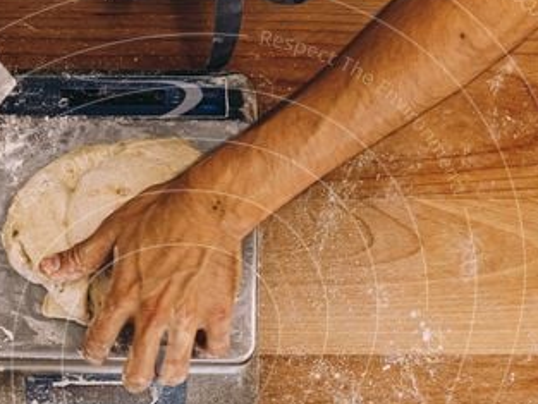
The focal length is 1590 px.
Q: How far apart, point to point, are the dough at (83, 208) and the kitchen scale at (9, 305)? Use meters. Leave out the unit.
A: 0.091
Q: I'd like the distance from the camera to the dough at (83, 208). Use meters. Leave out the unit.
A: 1.179
